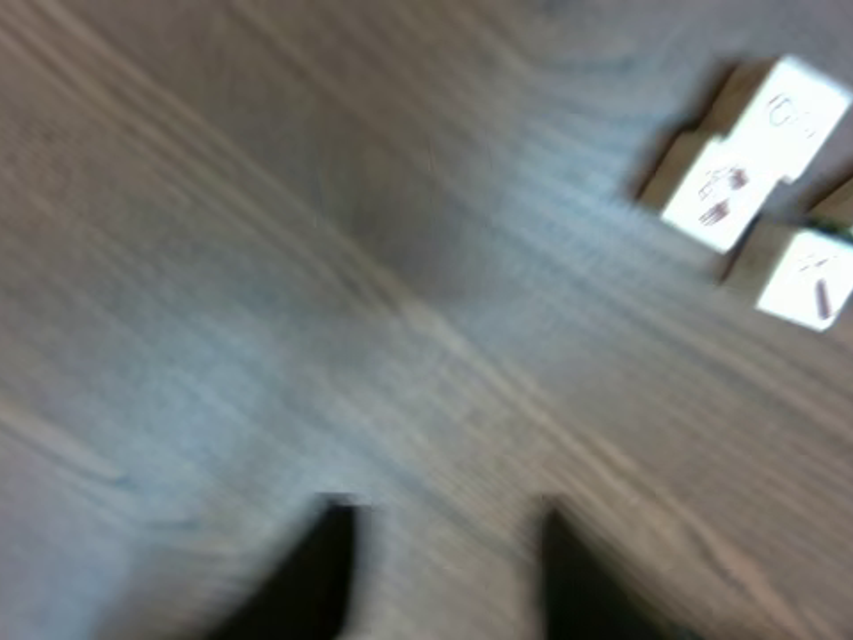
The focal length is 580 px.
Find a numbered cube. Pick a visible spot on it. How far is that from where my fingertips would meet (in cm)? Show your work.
Where the fingertips would meet: pixel (424, 526), depth ≈ 9.5 cm
Numbered cube: pixel (781, 105), depth ≈ 18.7 cm
Ahead = object depth - fingertip depth = 18.7 - 9.5 = 9.2 cm
Right of the fingertips ≈ 11.6 cm
Down from the fingertips ≈ -10.4 cm
Total distance = sqrt(ahead^2 + right^2 + down^2) = sqrt(9.2^2 + 11.6^2 + (-10.4)^2) = 18.1 cm
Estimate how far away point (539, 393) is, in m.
0.26
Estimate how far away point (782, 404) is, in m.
0.26
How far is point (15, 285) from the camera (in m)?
0.24
